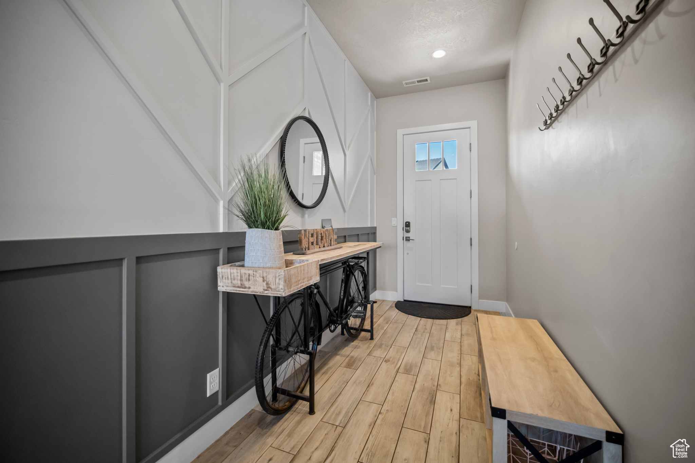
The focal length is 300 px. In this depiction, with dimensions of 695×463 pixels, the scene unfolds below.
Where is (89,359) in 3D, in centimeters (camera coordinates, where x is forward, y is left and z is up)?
(93, 81, -40)

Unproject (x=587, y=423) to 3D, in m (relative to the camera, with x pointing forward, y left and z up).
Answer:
(0.88, -0.71, -0.57)

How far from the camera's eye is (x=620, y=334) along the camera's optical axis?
2.93 feet

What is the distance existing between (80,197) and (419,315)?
3.13 metres

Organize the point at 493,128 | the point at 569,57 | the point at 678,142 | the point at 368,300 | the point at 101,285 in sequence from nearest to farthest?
the point at 678,142 < the point at 101,285 < the point at 569,57 < the point at 368,300 < the point at 493,128

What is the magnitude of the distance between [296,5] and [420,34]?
3.93 feet

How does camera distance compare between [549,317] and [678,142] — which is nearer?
[678,142]

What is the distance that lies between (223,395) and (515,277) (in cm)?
262

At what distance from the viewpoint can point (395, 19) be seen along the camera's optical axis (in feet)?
8.26

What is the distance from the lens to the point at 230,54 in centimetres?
151

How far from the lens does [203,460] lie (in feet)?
4.22

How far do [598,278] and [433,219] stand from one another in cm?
279

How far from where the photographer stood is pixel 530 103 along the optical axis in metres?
2.17

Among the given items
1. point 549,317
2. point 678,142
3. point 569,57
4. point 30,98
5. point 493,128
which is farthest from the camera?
point 493,128

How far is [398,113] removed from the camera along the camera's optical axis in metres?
4.02

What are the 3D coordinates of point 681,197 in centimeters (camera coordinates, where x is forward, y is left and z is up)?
(65, -74, 7)

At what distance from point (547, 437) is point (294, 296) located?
1323mm

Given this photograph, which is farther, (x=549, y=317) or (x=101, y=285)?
(x=549, y=317)

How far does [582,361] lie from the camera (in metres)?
1.16

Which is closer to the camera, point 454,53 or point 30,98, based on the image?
point 30,98

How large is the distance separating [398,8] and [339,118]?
100cm

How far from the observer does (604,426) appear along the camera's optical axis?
2.83 ft

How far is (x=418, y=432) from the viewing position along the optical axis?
1.47m
